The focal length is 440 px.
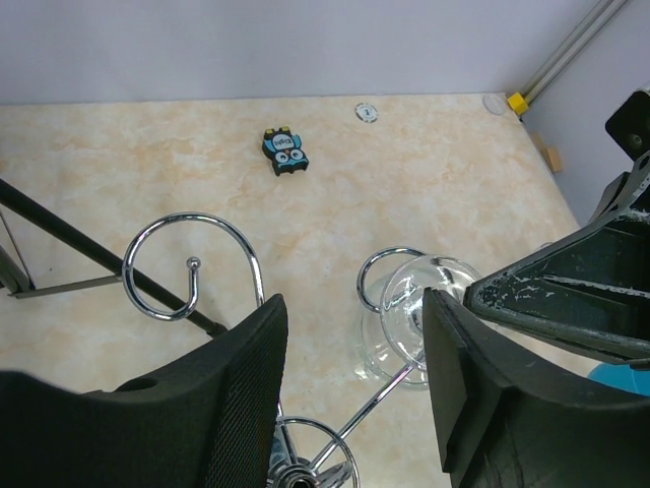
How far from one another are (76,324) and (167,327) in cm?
8.9

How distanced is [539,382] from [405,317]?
0.451 ft

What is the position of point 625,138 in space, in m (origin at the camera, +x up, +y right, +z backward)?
(0.063, 0.179, -0.246)

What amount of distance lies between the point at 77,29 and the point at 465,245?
1.881 feet

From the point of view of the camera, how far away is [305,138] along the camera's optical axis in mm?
673

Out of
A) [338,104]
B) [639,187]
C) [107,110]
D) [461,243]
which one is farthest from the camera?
[338,104]

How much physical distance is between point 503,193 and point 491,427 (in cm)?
73.8

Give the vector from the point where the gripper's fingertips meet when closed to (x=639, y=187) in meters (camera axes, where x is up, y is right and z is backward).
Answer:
(0.045, 0.132, -0.040)

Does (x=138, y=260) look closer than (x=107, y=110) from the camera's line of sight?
Yes

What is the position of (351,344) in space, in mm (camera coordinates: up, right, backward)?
(-126, 35, -551)

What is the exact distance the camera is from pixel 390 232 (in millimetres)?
640

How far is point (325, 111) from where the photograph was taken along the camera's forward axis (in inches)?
27.90

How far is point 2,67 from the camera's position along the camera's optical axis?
0.527 m

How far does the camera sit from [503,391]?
0.065m

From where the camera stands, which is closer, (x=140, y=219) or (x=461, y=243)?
(x=140, y=219)

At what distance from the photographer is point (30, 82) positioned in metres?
0.552

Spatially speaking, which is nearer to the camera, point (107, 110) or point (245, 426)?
point (245, 426)

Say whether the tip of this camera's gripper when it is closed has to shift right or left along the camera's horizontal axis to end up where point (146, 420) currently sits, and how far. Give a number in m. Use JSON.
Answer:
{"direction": "left", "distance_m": 0.032}

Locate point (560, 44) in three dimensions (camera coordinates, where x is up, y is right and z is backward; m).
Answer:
(0.372, 0.437, -0.777)

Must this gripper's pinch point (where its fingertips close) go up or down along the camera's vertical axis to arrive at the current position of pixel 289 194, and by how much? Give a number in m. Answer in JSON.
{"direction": "up", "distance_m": 0.088}

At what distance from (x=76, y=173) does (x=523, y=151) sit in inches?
28.71

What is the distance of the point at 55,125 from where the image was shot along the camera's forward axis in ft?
1.884

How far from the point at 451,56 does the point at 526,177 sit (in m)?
0.255

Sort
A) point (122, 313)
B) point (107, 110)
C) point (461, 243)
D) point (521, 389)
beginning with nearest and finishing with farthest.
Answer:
point (521, 389)
point (122, 313)
point (107, 110)
point (461, 243)

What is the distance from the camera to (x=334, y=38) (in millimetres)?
623

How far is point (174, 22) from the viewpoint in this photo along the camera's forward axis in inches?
21.01

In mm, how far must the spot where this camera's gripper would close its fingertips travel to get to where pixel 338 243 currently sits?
461
